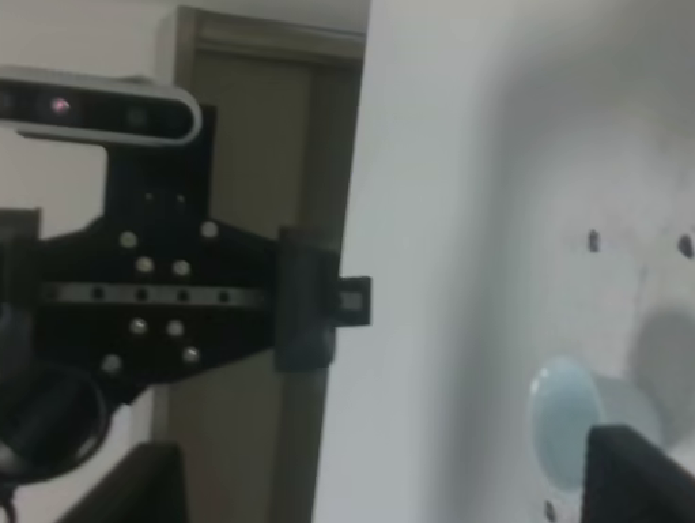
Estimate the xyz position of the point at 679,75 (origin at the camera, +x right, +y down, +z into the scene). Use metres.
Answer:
(0.147, -0.082, 0.366)

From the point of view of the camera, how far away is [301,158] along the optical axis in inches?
45.69

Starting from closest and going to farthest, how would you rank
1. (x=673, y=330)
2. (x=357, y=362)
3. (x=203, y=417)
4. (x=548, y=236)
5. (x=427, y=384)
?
(x=673, y=330) → (x=548, y=236) → (x=427, y=384) → (x=357, y=362) → (x=203, y=417)

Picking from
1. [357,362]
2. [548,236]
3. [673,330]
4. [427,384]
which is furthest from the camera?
[357,362]

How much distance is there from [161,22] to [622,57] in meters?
0.718

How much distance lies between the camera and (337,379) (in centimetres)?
82.7

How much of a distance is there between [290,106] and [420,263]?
0.555 m

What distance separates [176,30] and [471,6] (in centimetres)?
50.9

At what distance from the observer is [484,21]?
1.867ft

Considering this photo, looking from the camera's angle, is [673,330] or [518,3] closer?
[673,330]

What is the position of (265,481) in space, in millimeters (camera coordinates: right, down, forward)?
(-119, 320, 1196)

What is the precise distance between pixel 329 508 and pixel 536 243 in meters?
0.445

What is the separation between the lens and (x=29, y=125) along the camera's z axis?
0.255m

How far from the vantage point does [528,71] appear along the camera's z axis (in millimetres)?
501

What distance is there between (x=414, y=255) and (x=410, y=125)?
0.376 feet

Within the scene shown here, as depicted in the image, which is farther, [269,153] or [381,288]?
[269,153]

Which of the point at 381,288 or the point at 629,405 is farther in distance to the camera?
the point at 381,288

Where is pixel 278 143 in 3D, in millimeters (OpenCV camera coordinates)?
(-97, -164, 1143)

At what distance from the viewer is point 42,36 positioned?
3.194 ft

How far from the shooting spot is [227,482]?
3.871 feet

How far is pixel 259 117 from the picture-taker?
1.123m

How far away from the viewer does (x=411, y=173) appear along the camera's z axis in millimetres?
676

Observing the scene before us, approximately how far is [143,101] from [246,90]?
86.4 centimetres
